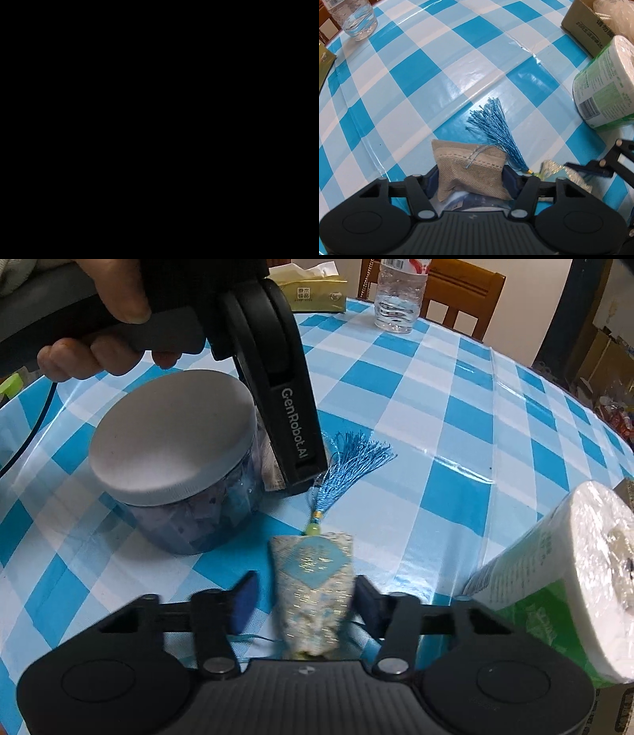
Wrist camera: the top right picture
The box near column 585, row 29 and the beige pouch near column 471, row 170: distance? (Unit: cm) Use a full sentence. The beige pouch near column 471, row 170 lies at a distance from the box near column 585, row 29 of about 27.9 centimetres.
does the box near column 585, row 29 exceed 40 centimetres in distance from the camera nope
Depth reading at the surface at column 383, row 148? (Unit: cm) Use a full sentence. The camera is separated from the surface at column 383, row 148 by 16.5 centimetres.
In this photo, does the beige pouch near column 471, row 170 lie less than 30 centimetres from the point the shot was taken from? yep
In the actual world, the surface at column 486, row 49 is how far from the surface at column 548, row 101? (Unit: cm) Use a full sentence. The surface at column 548, row 101 lies at a distance from the surface at column 486, row 49 of about 10.7 centimetres.
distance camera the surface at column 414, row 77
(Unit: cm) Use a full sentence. The camera is separated from the surface at column 414, row 77 by 18.6 centimetres.
